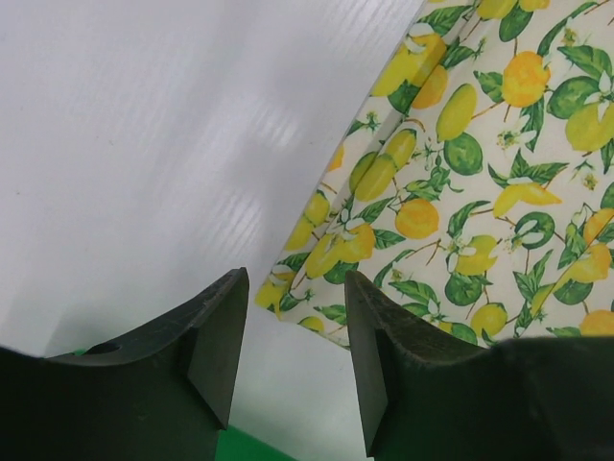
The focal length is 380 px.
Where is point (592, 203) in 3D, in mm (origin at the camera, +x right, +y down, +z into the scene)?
(148, -17, 194)

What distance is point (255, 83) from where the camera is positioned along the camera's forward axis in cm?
18.5

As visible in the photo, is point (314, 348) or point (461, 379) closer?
point (461, 379)

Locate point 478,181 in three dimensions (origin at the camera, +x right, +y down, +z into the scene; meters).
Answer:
(0.088, -0.028, 0.196)

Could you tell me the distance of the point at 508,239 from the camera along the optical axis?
202 millimetres

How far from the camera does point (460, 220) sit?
0.20 metres

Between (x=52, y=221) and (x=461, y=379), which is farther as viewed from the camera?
(x=52, y=221)

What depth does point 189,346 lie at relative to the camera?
82 mm

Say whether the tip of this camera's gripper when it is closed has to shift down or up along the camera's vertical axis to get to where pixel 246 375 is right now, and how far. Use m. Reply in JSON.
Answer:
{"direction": "down", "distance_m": 0.068}

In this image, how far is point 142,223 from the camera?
20.5 cm

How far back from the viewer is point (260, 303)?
8.89 inches

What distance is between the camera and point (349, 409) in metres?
0.24

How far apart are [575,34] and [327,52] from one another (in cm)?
11.5

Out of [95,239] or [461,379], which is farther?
[95,239]

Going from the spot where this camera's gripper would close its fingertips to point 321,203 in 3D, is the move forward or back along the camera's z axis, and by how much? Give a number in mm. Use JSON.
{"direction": "forward", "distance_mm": 62}

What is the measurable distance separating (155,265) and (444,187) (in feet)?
0.54

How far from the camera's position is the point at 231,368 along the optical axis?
4.88 inches

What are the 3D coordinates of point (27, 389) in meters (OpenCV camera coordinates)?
(-0.030, 0.016, 0.040)

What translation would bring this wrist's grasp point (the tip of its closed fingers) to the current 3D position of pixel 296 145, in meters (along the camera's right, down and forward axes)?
(-0.001, -0.064, 0.048)

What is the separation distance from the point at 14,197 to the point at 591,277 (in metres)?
0.31

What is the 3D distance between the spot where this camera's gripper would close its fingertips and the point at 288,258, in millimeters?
71

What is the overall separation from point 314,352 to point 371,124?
135 mm

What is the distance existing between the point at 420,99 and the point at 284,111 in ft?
0.23

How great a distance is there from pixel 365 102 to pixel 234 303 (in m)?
0.12

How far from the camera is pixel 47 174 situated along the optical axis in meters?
0.19
